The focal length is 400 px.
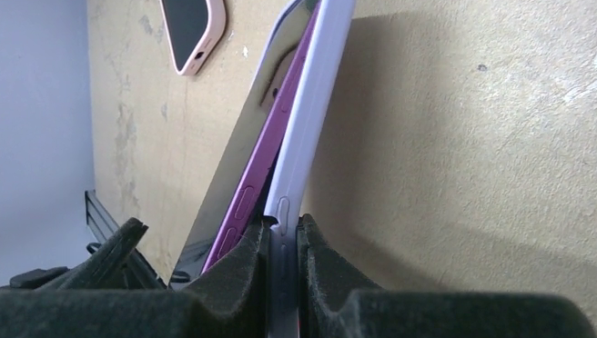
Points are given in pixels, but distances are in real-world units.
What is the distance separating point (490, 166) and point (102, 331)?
0.128 metres

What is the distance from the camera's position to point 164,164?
376 mm

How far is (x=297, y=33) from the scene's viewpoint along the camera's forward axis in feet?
0.491

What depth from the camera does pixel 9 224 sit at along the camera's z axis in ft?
2.032

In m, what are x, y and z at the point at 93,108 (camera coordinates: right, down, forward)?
(-0.323, -0.095, 0.614)

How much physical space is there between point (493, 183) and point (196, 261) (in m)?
0.128

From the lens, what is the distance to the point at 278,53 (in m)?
0.156

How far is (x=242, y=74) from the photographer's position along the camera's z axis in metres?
0.250

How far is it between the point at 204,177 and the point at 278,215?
0.638 feet

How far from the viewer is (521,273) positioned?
12.5 cm

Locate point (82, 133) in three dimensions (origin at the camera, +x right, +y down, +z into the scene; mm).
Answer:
(-363, -60, 654)

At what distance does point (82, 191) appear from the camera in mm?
676

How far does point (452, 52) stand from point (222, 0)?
17.6 cm

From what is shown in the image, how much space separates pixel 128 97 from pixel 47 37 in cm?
26.1

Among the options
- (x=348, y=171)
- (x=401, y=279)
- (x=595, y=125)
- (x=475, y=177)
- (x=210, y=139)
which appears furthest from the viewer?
(x=210, y=139)

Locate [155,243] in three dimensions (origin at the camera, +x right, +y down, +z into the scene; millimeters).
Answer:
(-155, 81, 422)

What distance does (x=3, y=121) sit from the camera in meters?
0.584

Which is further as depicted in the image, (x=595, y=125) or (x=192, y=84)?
(x=192, y=84)

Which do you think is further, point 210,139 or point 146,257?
point 146,257

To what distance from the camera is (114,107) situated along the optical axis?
20.11 inches

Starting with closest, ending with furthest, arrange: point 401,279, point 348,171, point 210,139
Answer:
point 401,279, point 348,171, point 210,139

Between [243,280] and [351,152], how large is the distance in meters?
0.108

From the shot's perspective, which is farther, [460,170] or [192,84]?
[192,84]
